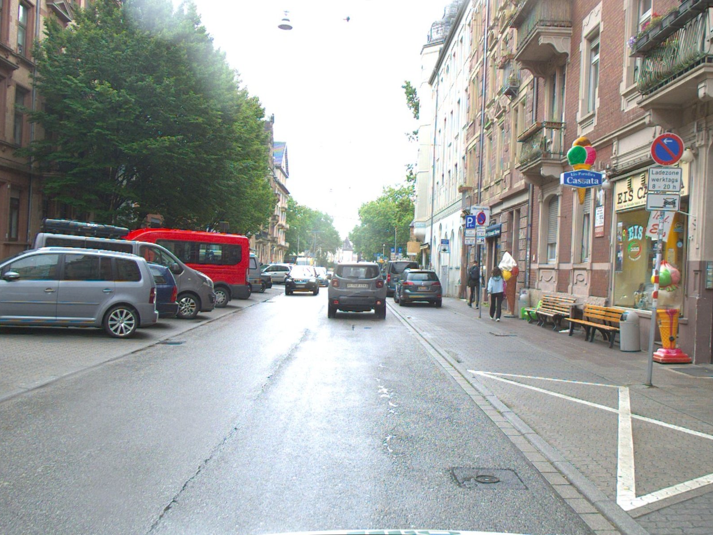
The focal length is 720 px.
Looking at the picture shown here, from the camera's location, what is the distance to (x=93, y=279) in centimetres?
1558

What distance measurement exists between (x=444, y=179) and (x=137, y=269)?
3341cm

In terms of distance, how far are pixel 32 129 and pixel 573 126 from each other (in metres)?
23.3

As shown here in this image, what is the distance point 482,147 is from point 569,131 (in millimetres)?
13881

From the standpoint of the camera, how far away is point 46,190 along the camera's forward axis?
29.5 metres

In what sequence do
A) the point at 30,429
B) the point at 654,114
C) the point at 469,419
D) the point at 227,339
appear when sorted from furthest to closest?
the point at 227,339 > the point at 654,114 > the point at 469,419 > the point at 30,429

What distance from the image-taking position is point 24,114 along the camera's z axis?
27.6 metres

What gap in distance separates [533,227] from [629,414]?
1645 cm

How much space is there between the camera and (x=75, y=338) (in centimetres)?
1384

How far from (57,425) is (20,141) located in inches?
1087

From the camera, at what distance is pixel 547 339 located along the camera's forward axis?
15.7 meters

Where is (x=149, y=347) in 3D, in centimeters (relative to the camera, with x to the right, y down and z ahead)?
(-387, 143, 1349)

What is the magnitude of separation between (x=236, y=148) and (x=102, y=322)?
59.1ft

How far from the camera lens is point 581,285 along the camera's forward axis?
18.4 meters

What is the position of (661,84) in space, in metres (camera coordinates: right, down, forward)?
(5.38, -3.08, 12.61)

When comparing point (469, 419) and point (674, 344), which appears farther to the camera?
point (674, 344)

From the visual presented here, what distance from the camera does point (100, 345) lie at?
43.0ft

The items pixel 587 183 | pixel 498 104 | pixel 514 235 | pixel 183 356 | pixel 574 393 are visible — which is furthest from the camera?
pixel 498 104

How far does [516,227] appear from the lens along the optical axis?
84.3 feet

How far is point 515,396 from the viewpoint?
8856 millimetres

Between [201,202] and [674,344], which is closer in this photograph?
[674,344]

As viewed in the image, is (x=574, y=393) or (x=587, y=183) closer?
(x=574, y=393)

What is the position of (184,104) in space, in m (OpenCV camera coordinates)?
(-6.70, -6.02, 28.05)
